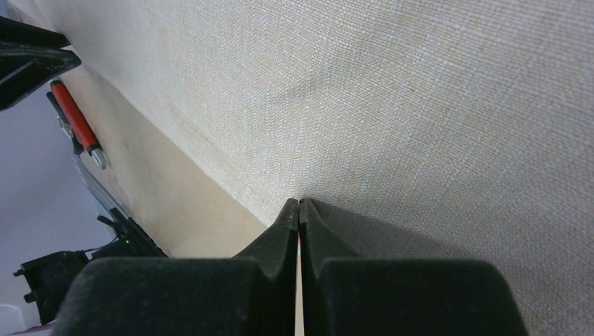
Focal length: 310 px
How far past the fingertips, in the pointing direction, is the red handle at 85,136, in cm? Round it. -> 22 centimetres.
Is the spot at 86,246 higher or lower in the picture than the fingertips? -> Lower.
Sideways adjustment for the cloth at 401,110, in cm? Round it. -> 3 centimetres to the right.
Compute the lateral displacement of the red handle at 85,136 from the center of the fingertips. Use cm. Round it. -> 30 centimetres to the left.
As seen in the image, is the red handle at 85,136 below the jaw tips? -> No.
